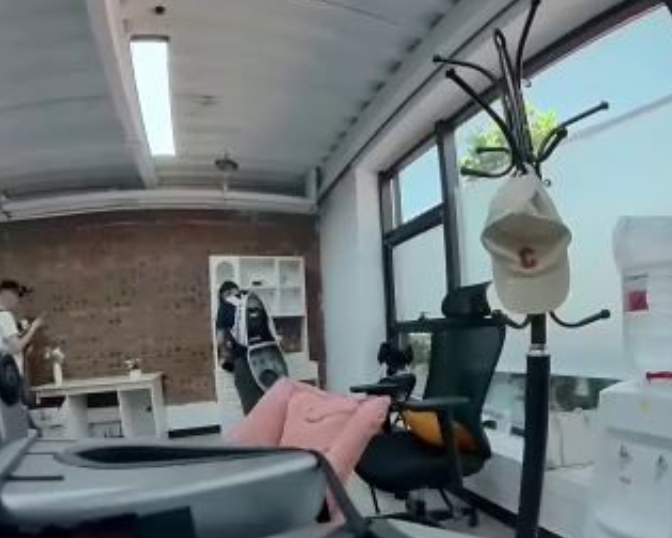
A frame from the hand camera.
| 3D distance between pixel x=276, y=186 and pixel x=124, y=148 | 1.60 meters |
| closest to lens, the coat rack near x=532, y=445 or pixel x=423, y=331 | The coat rack near x=532, y=445 |
| camera-to-pixel x=276, y=186 distance | 3.79 meters |
| Euclidean distance the coat rack near x=532, y=445 to pixel x=391, y=199 | 2.78 meters |
| pixel x=423, y=464/pixel x=391, y=199 farther from lens | Pixel x=391, y=199 |
